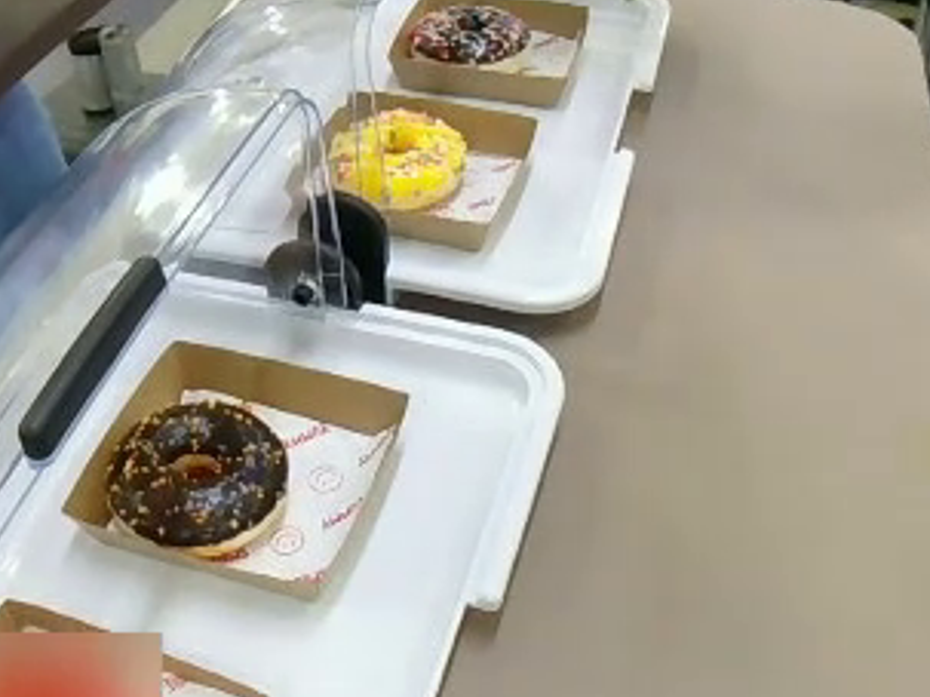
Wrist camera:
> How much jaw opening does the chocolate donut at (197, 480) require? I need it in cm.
9.0
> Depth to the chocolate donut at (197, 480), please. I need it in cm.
54.2
